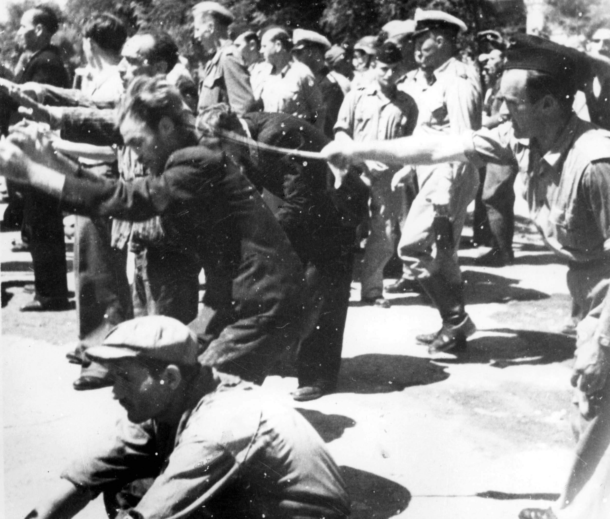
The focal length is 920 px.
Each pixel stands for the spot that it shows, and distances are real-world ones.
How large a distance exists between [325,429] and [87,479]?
4.69ft

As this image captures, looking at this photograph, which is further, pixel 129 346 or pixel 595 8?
pixel 595 8

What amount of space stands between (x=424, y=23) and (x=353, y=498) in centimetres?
288

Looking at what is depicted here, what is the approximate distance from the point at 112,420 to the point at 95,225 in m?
1.07

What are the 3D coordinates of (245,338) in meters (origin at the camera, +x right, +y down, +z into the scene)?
(-0.23, 0.30, 3.53)

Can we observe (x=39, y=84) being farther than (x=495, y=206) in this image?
No

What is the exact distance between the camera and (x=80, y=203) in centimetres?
323

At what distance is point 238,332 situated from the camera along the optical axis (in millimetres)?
3535

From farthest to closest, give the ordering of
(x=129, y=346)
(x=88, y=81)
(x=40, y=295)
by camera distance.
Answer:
1. (x=40, y=295)
2. (x=88, y=81)
3. (x=129, y=346)

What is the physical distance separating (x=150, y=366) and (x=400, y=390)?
205 centimetres

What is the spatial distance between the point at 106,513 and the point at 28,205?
2860 mm

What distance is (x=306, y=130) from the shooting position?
4.10 m

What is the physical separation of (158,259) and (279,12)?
1592mm

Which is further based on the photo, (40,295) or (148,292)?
(40,295)

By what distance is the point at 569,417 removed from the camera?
423 cm

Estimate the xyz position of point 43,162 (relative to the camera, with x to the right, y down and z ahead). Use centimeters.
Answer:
(-92, -34, 325)

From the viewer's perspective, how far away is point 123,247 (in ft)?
15.0

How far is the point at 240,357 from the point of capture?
3.52m

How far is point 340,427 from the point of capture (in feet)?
13.6

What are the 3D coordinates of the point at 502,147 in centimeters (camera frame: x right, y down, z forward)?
(72, -41, 337)

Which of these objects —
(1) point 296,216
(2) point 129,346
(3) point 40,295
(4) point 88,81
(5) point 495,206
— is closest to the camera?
(2) point 129,346

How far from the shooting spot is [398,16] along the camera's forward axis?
5391mm

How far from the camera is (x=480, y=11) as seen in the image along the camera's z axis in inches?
245
